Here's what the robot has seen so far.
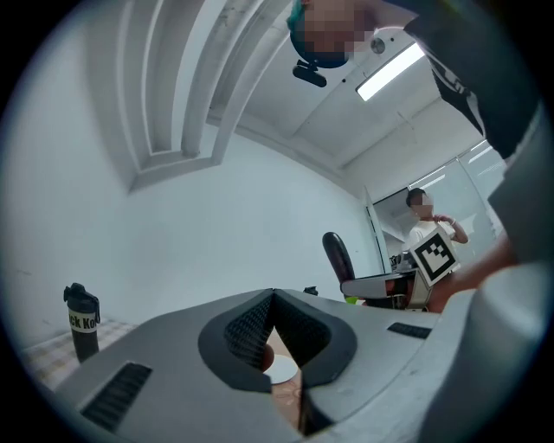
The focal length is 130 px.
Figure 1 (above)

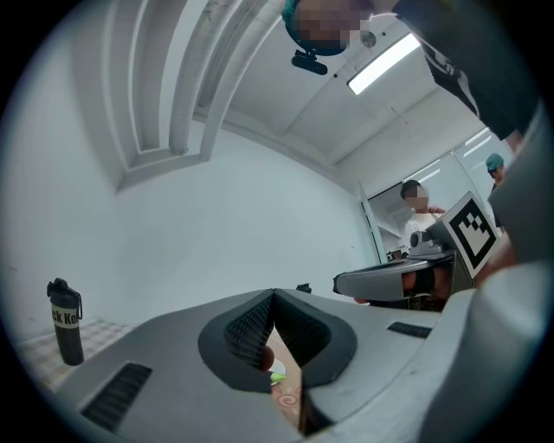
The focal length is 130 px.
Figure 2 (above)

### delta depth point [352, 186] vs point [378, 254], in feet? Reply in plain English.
2.1 ft, approximately.

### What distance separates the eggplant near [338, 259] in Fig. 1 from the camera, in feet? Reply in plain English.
I'd say 0.8 ft.

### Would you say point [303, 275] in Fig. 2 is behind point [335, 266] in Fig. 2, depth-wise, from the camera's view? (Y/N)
N.

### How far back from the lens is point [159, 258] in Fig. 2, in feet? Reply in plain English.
Close to 1.8 ft.

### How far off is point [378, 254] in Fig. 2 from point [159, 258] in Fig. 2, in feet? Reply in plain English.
They're about 9.7 ft apart.

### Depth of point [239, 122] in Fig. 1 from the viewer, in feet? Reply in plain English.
It's 5.4 ft away.

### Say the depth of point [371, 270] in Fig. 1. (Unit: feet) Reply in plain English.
It's 5.7 ft away.

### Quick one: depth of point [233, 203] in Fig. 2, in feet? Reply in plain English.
3.1 ft.

